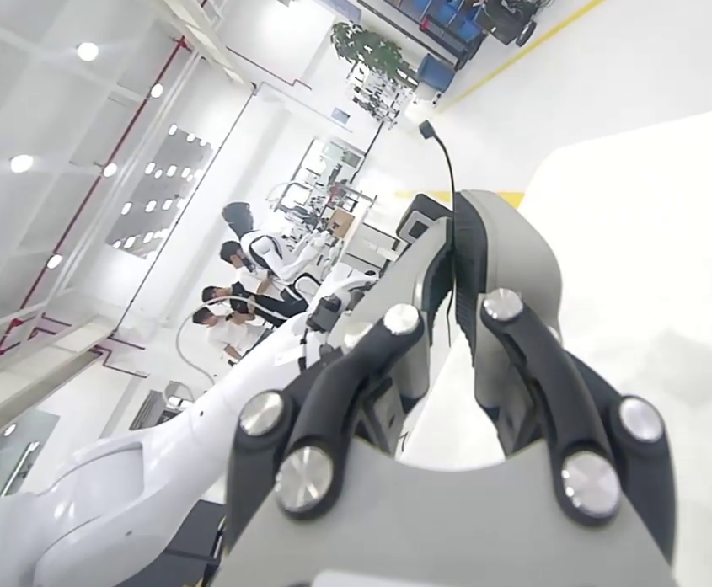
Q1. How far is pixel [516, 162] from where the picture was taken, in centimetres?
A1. roughly 215.2 cm

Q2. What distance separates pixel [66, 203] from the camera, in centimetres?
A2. roughly 584.7 cm

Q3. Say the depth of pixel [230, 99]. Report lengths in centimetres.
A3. roughly 618.7 cm

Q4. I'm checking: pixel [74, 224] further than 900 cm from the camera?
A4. nope

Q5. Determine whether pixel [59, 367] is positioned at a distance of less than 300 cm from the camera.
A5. nope

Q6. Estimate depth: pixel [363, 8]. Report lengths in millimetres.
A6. roughly 4290 mm

